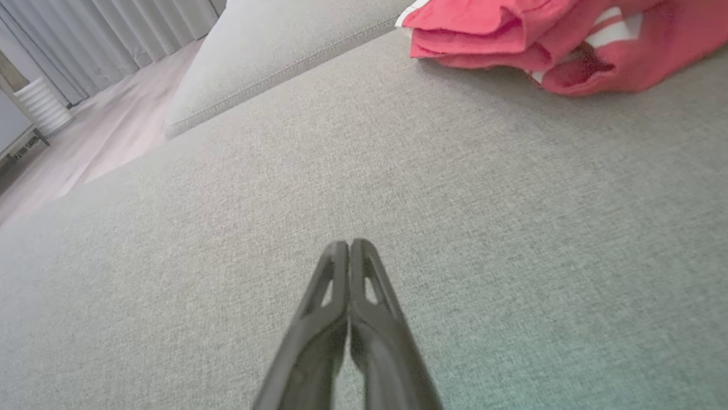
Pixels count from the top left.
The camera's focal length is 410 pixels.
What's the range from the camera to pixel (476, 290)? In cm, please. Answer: 17 cm
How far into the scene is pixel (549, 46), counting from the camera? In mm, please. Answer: 192 mm
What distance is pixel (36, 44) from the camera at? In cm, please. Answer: 333 cm
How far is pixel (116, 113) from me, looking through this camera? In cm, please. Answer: 262 cm
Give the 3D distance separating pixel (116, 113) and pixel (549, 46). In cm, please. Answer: 302 cm
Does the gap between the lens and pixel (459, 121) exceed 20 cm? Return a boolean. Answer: true
